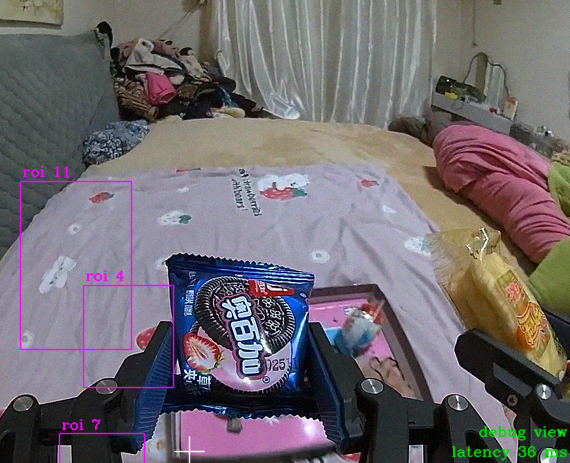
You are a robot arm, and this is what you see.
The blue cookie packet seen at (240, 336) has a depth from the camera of 10.4 centimeters.
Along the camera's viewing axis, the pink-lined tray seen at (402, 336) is 37.7 centimeters out.
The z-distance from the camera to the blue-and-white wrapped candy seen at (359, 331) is 36.0 centimeters.
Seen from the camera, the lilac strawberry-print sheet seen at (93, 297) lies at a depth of 39.6 centimeters.
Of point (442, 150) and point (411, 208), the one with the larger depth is point (442, 150).
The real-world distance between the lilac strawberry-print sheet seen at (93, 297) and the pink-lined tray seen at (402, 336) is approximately 47.3 centimeters.
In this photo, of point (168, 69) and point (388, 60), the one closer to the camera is point (168, 69).
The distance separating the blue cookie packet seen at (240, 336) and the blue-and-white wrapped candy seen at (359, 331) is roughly 29.4 centimeters.
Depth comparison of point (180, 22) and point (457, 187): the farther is point (180, 22).
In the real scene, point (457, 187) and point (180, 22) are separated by 235.2 centimeters, point to point.
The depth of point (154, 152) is 100.2 centimeters.
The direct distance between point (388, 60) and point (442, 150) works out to 208.7 centimeters.
